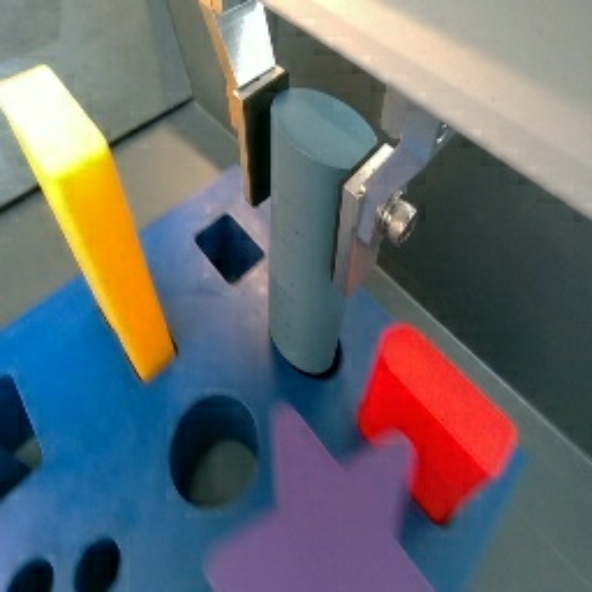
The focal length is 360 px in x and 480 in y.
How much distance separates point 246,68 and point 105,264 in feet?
0.259

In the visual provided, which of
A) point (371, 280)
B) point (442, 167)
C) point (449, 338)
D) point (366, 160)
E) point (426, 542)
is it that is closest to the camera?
point (366, 160)

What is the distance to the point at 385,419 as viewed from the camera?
0.513ft

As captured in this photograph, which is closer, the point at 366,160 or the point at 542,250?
the point at 366,160

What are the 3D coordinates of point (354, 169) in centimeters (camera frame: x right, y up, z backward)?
(2.3, 3.3, -12.6)

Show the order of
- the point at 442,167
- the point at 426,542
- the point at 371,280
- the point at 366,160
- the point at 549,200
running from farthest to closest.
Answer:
the point at 371,280 > the point at 442,167 > the point at 549,200 > the point at 426,542 > the point at 366,160

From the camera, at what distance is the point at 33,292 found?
272mm

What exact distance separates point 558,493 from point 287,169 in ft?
0.723

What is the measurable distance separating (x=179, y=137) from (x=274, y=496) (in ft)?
0.964

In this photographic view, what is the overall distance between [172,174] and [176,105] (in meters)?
0.084

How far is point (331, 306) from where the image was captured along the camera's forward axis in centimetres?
17.0

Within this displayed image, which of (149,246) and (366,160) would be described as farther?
(149,246)

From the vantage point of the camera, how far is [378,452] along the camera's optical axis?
0.074 m

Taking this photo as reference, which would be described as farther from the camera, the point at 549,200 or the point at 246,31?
the point at 549,200

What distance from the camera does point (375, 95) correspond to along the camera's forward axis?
0.839 feet

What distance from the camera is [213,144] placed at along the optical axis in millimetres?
360

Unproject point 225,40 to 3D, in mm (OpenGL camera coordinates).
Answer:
(-24, 71, -132)

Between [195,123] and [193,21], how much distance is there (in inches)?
2.86

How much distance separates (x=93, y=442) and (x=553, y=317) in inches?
10.38

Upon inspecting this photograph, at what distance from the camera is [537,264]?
0.216 meters

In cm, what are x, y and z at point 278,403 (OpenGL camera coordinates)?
(-0.6, -4.2, -18.6)

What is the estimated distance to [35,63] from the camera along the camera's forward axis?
0.323 m

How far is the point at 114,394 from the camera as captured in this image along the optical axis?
0.609 ft
